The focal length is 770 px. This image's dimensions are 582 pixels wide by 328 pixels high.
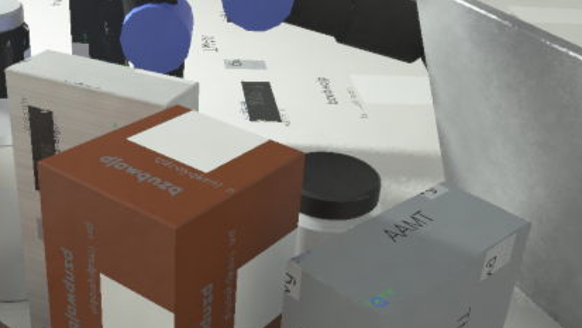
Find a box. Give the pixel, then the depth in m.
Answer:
(168, 321), 0.253 m

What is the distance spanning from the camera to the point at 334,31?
22.97 inches

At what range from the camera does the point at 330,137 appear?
77.9 cm

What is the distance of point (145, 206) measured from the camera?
9.60 inches

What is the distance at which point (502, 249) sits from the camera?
0.939 ft

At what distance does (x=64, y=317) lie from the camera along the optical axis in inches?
11.42

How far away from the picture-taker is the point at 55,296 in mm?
288

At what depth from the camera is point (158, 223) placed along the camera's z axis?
0.238 metres
